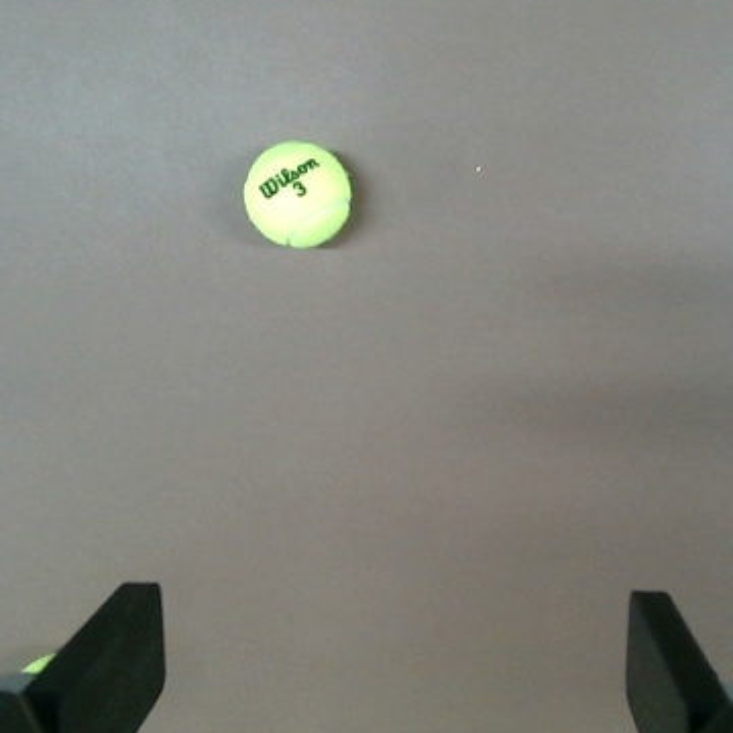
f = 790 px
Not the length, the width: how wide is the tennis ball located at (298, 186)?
2.6 inches
